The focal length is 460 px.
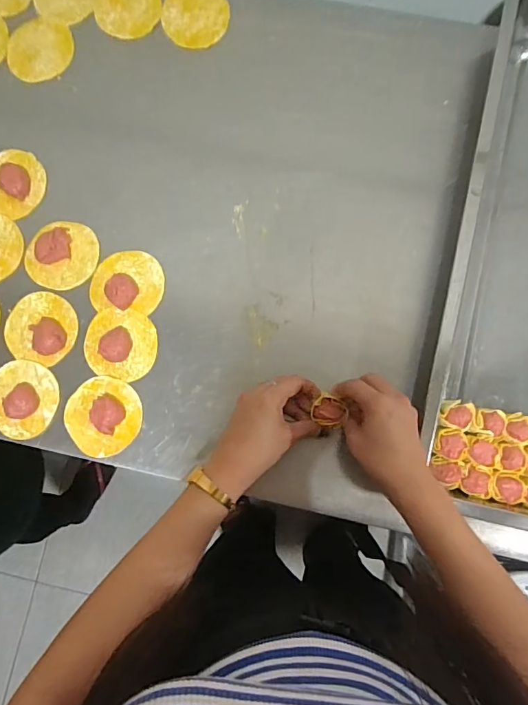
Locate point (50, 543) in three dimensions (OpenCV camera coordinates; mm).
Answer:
(-583, 522, 1207)

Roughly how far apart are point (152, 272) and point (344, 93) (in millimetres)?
318

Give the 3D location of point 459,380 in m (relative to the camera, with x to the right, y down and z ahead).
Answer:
(0.214, 0.031, 0.502)

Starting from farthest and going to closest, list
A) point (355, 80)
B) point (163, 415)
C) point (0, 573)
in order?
1. point (0, 573)
2. point (355, 80)
3. point (163, 415)

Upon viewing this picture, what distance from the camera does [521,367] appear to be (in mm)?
503

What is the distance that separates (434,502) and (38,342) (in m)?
0.436

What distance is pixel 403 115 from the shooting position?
568mm

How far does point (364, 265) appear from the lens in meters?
0.527

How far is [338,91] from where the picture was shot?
57.6 cm

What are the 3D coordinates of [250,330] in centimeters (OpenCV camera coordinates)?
(-1.5, -2.3, 51.5)

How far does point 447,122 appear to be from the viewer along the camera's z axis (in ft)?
1.863

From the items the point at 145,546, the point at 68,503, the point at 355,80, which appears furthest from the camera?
the point at 68,503

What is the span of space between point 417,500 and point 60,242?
46.3 centimetres

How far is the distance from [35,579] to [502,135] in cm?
140.1

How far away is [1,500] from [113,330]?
37.1 cm

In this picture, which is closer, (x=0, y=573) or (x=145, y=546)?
(x=145, y=546)

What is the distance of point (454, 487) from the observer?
45.0 centimetres

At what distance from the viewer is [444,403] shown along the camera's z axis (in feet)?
1.562

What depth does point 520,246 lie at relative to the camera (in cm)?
52.8

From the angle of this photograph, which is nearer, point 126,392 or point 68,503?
point 126,392

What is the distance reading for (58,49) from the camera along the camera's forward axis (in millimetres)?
584

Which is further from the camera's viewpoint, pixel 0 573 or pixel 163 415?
pixel 0 573

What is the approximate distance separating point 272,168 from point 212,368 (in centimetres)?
25.3
